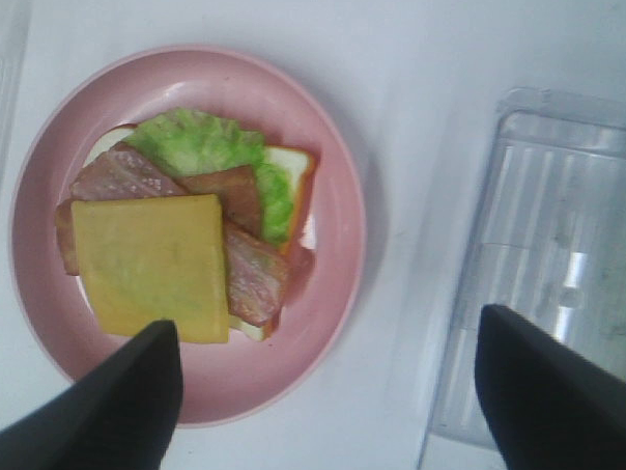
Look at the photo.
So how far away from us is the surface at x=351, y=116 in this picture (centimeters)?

30.2 cm or so.

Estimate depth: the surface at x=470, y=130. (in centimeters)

29.2 cm, roughly.

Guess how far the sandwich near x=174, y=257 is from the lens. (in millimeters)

I'd estimate 284 mm.

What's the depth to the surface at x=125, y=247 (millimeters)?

290 mm, roughly.

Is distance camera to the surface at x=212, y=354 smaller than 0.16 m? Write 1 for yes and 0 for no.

0

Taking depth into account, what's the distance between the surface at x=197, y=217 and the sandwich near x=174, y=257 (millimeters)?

26 mm or so.

